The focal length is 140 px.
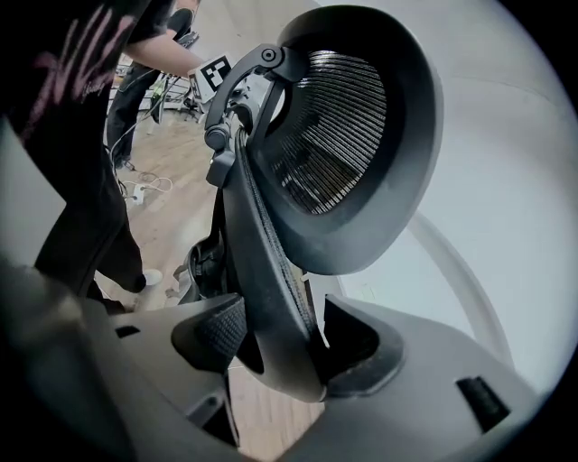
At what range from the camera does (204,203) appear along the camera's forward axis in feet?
4.637

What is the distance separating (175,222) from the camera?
1020mm

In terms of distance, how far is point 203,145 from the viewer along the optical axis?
2184 mm

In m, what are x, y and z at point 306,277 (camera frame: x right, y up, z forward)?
(0.234, -0.663, 1.812)

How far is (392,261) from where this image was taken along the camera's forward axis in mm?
1064

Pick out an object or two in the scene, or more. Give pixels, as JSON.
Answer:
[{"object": "mesh", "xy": [334, 125]}]

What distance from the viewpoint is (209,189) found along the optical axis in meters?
1.623

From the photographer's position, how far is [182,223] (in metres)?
1.072

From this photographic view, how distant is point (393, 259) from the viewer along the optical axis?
106.5 centimetres

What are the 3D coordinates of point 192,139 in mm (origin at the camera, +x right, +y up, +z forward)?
(-1914, 1786, 2065)

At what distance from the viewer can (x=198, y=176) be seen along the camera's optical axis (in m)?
1.594

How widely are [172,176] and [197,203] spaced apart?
0.504 metres
